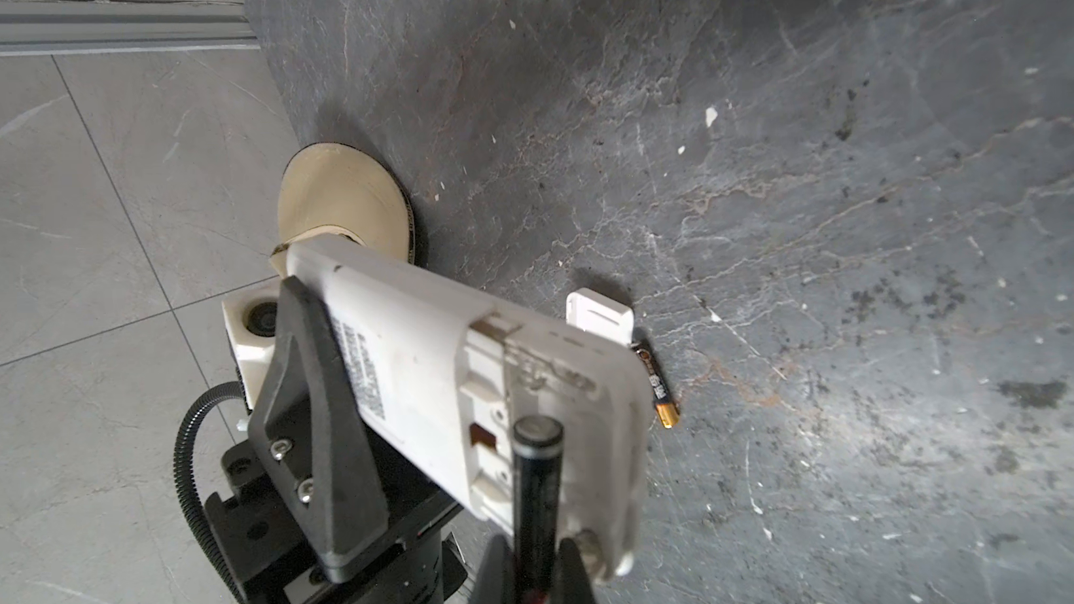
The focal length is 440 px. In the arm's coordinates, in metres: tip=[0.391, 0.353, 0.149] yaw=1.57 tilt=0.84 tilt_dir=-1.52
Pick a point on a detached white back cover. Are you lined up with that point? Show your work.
Detached white back cover: at (599, 317)
Where the gripper would land if lowered vertically: (785, 324)
Error right in the image ~ -0.085 m
Error up in the image ~ -0.030 m
Image right, in the arm's axes = (cos(yaw), sin(yaw)) = (cos(1.57), sin(1.57)) = (0.001, 1.000)
Image up, in the arm's axes = (-sin(yaw), cos(yaw)) = (-1.000, 0.001)
Move = error right * image right + error up * image up = -0.085 * (0.001, 1.000) + (-0.030) * (-1.000, 0.001) = (0.030, -0.085) m
Target = tip + move = (0.391, 0.353) + (0.030, -0.085) = (0.421, 0.268) m
Length of the move = sqrt(0.030**2 + (-0.085)**2) = 0.090 m
Lined up (within 0.02 m)? 0.090 >= 0.02, so no
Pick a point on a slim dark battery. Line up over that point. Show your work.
Slim dark battery: at (535, 491)
Where the gripper would land if lowered vertically: (785, 324)
Error right in the image ~ 0.004 m
Error up in the image ~ 0.025 m (measured in the arm's xy plane; from this camera angle, the point appears below the landing spot)
Image right, in the arm's axes = (cos(yaw), sin(yaw)) = (cos(1.57), sin(1.57)) = (0.001, 1.000)
Image up, in the arm's axes = (-sin(yaw), cos(yaw)) = (-1.000, 0.001)
Move = error right * image right + error up * image up = 0.004 * (0.001, 1.000) + 0.025 * (-1.000, 0.001) = (-0.025, 0.004) m
Target = tip + move = (0.391, 0.353) + (-0.025, 0.004) = (0.366, 0.357) m
Length of the move = sqrt((-0.025)**2 + 0.004**2) = 0.025 m
Lined up before the move (within 0.02 m)? 0.025 >= 0.02, so no
